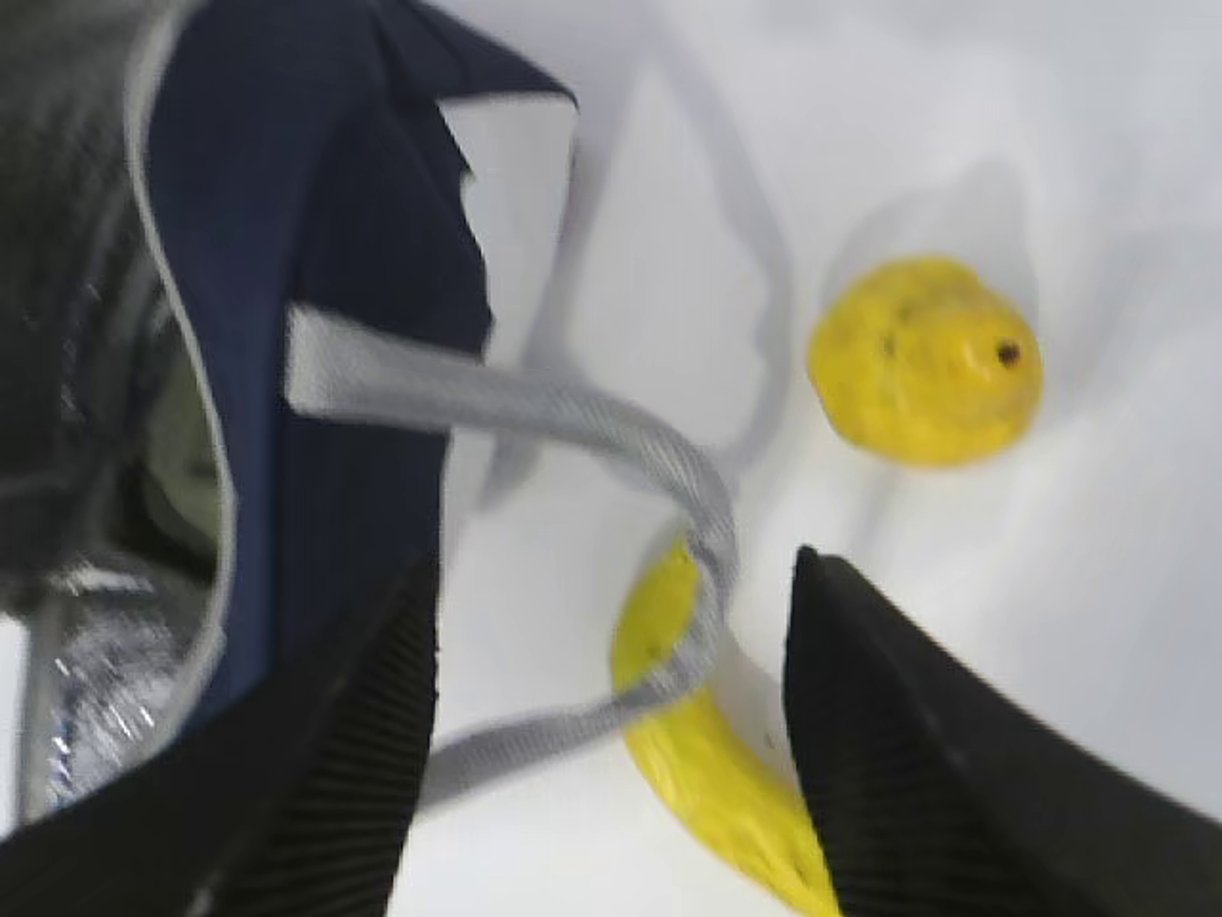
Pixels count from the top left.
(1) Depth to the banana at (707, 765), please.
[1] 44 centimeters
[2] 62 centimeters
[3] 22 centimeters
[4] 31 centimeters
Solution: [4]
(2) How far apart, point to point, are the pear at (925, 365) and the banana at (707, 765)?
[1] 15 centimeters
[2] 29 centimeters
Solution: [1]
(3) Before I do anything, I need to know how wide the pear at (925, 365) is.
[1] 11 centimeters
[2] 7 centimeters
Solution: [2]
